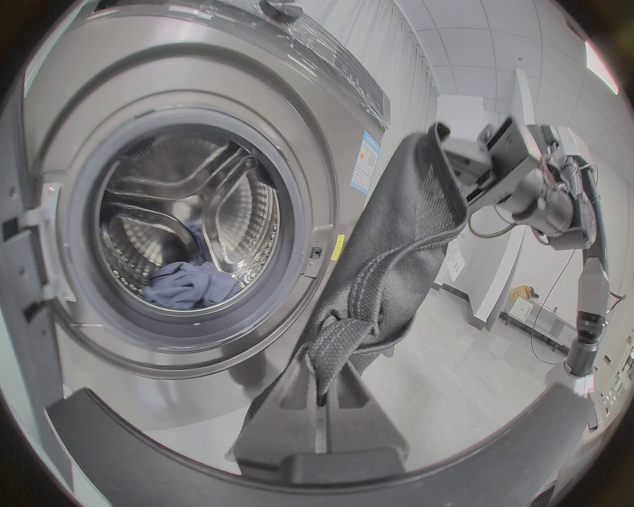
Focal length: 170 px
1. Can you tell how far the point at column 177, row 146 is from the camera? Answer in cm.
30.0 cm.
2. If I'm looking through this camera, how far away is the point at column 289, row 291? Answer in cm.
30.7 cm.
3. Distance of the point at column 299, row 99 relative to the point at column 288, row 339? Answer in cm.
42.7 cm.
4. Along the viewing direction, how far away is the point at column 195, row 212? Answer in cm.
37.3 cm.
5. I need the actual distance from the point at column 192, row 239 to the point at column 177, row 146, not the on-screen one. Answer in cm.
23.9 cm.
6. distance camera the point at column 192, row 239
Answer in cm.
39.1 cm.
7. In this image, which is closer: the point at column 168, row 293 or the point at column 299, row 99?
The point at column 299, row 99.
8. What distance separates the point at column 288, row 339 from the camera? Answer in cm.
34.7 cm.
